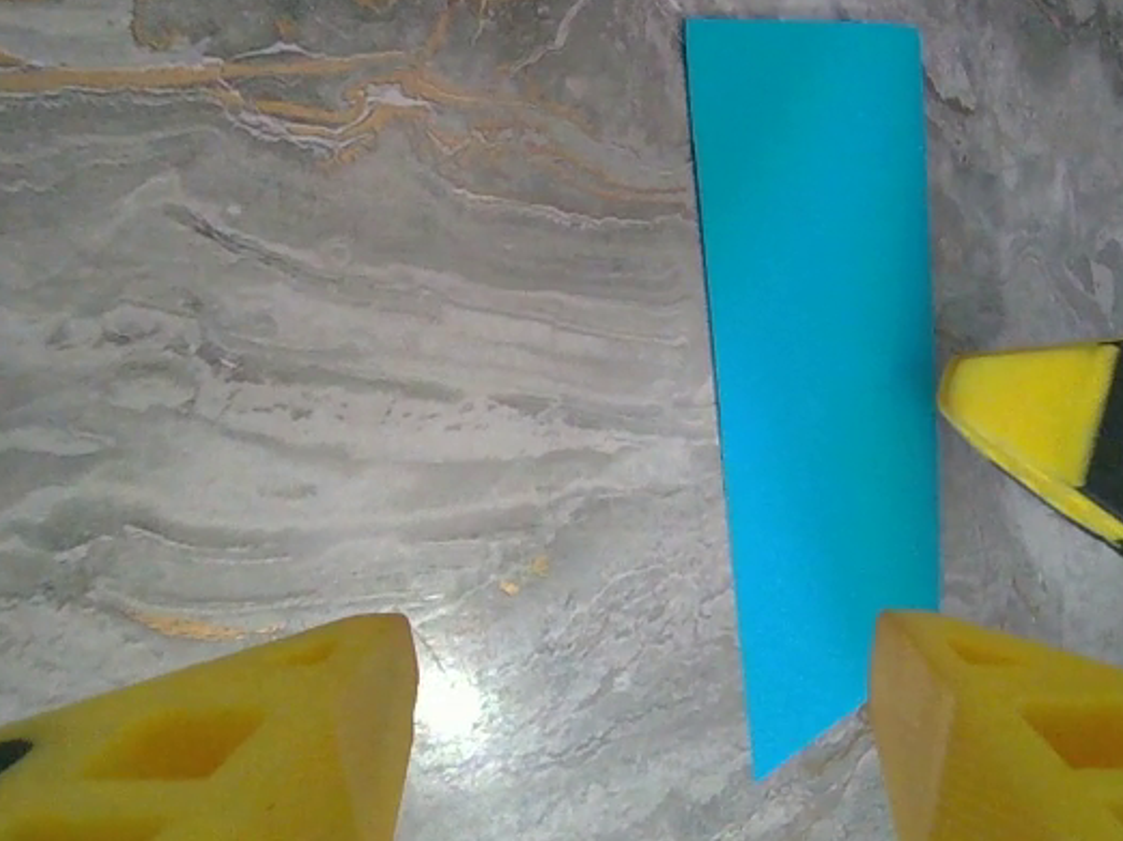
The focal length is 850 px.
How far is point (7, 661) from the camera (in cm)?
10.8
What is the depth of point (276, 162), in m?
0.126
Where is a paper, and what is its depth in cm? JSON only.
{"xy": [812, 170], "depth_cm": 21.7}
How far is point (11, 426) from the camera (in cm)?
10.6
